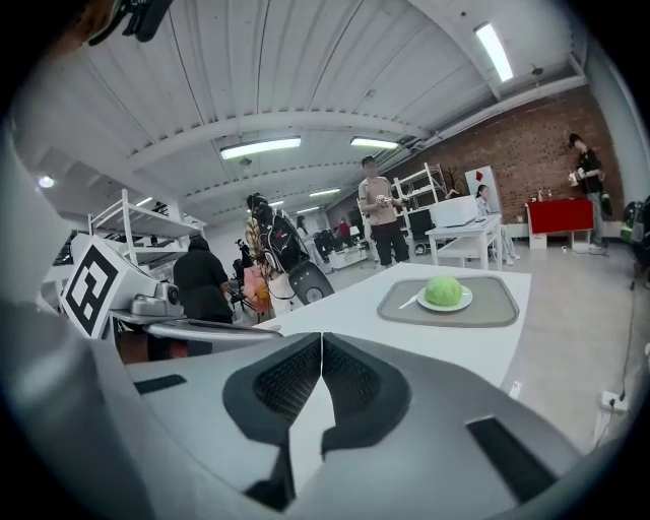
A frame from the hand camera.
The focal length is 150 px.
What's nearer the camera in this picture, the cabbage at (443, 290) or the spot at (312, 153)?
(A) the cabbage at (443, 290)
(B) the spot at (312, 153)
A
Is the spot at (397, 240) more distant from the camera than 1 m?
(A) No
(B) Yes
B
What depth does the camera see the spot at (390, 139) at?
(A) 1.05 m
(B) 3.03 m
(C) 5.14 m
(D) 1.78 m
B
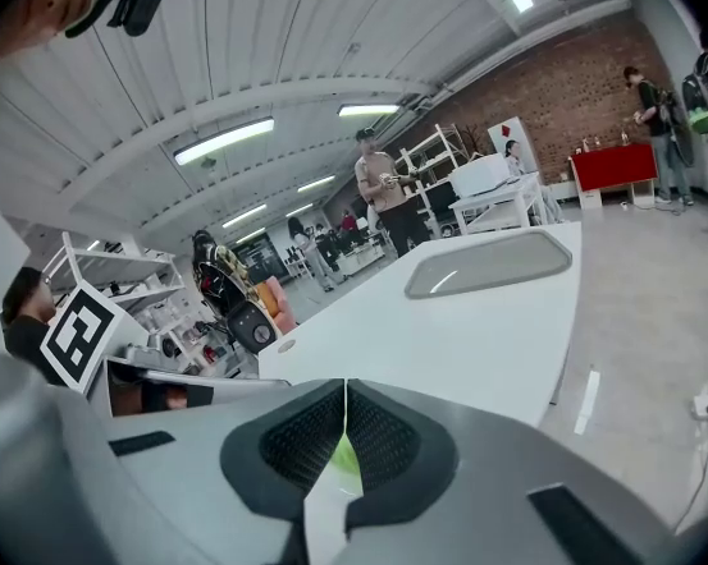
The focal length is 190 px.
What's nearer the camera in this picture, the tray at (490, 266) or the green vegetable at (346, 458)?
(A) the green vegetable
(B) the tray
A
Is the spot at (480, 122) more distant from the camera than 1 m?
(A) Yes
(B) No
A
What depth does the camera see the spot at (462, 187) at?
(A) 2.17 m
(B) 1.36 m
B
